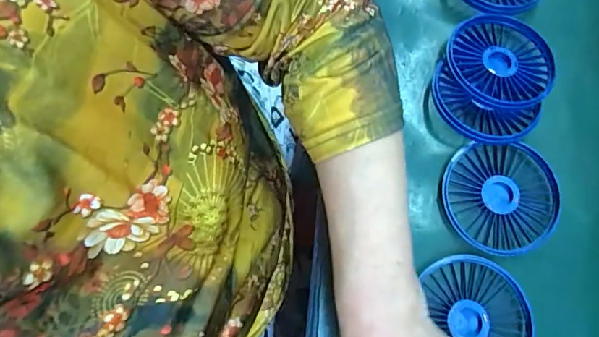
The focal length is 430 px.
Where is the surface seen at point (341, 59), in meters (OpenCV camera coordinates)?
(0.026, -0.066, 0.254)

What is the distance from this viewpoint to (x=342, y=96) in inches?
10.14

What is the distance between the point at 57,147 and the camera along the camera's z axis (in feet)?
0.61

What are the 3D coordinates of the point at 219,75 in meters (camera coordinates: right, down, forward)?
(-0.049, -0.060, 0.277)

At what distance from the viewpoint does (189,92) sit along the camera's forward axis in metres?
0.24

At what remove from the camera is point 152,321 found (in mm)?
254

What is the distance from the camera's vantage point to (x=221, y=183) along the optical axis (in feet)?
0.88

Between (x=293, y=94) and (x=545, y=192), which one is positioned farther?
(x=545, y=192)

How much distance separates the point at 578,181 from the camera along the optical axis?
1.071ft

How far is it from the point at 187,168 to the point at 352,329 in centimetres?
12.9

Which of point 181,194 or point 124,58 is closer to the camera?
point 124,58

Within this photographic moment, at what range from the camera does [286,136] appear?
570mm

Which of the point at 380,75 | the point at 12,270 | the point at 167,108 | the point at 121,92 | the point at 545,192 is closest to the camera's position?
the point at 12,270

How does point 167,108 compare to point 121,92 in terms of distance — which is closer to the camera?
point 121,92

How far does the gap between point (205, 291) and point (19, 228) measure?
11.8 centimetres

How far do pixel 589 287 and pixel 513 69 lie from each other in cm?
18.3

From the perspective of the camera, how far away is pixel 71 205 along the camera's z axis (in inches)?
7.98

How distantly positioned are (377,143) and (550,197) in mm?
159

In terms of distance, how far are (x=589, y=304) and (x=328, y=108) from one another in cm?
25.6

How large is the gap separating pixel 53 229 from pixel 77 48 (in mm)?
77

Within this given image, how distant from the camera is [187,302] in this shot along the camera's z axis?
0.27 metres

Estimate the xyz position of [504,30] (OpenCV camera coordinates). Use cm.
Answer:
(17.6, -11.9, 33.7)

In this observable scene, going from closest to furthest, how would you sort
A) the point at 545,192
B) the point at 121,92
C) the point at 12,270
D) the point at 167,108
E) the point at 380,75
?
the point at 12,270
the point at 121,92
the point at 167,108
the point at 380,75
the point at 545,192
